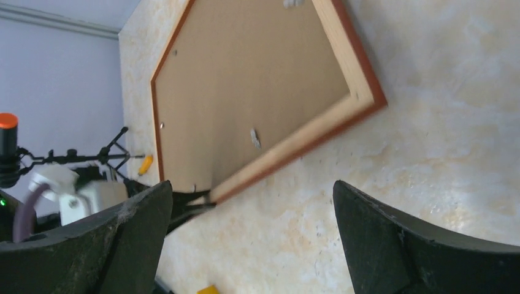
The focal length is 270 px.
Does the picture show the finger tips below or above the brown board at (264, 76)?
below
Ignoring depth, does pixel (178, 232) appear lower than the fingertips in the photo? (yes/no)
yes
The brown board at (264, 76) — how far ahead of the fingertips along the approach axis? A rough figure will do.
18cm
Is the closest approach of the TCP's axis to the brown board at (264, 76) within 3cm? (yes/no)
no
